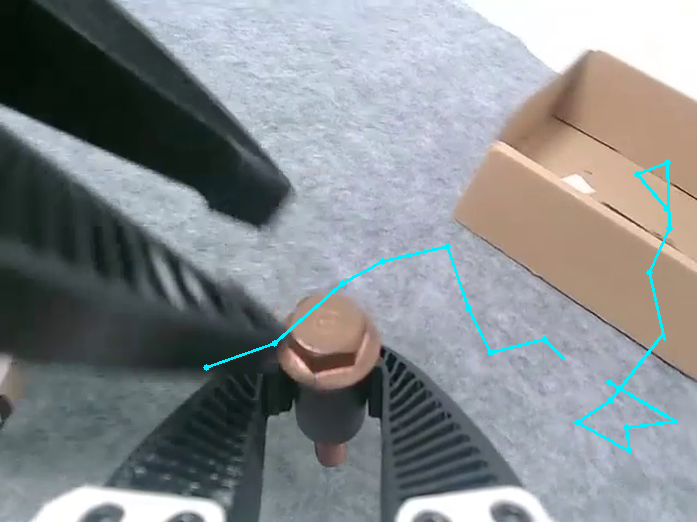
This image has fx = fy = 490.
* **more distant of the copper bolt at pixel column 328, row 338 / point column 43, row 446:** Point column 43, row 446
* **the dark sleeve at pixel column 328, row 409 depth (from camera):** 112 millimeters
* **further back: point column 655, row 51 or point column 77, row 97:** Point column 655, row 51
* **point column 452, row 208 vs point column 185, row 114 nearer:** Point column 185, row 114
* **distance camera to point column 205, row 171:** 104 millimeters
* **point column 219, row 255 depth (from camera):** 273 millimeters
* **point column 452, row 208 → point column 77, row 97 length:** 269 millimeters
